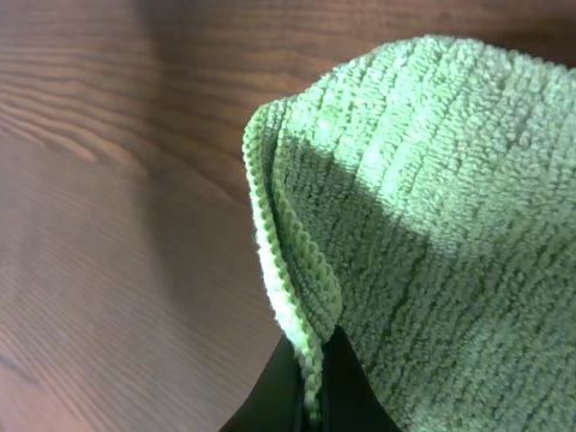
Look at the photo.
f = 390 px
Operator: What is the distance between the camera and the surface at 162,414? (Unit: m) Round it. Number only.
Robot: 0.24
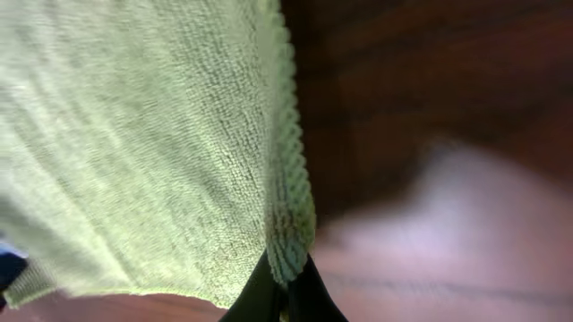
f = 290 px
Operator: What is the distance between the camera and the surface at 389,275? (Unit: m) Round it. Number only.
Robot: 0.10
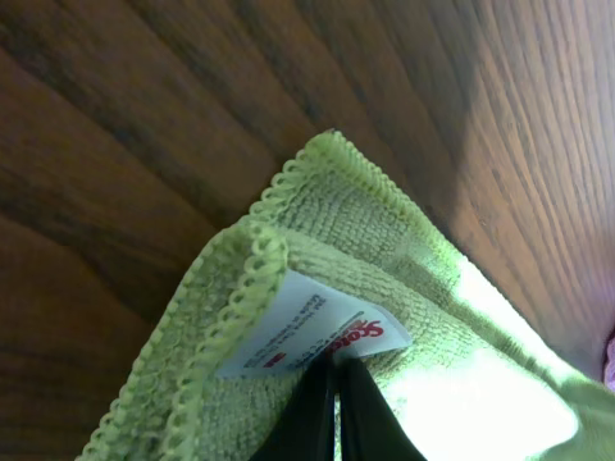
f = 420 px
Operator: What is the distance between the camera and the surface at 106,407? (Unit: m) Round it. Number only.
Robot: 0.07
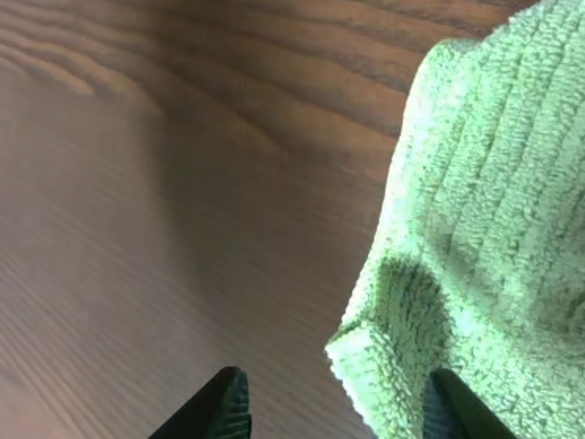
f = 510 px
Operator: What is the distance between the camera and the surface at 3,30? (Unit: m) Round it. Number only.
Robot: 0.35
